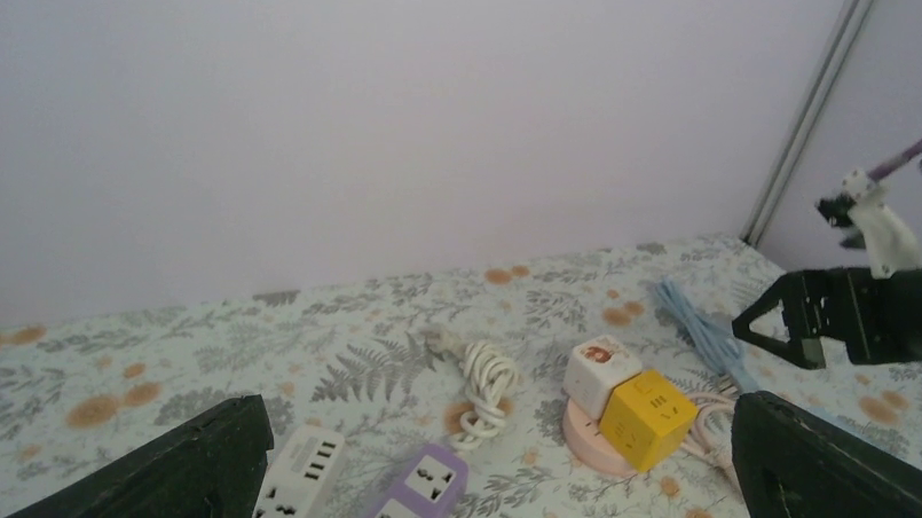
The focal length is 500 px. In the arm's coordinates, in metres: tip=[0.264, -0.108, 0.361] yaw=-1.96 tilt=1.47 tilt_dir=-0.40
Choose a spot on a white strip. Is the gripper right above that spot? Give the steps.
White strip: at (300, 472)
Spot straight below the gripper: below the picture
Error right in the picture ~ -0.128 m
Error up in the picture ~ 0.193 m
Picture right, in the arm's axes = (cos(yaw), sin(yaw)) = (cos(-1.96), sin(-1.96)) = (-0.379, -0.925)
Picture up, in the arm's axes = (-sin(yaw), cos(yaw)) = (0.925, -0.379)
Move = error right * picture right + error up * picture up = -0.128 * (-0.379, -0.925) + 0.193 * (0.925, -0.379) = (0.227, 0.045) m
New position = tip + move = (0.264, -0.108) + (0.227, 0.045) = (0.491, -0.063) m
Distance to move = sqrt(0.227**2 + 0.045**2) = 0.231 m
Lined up (within 0.02 m)? 0.231 >= 0.02, so no
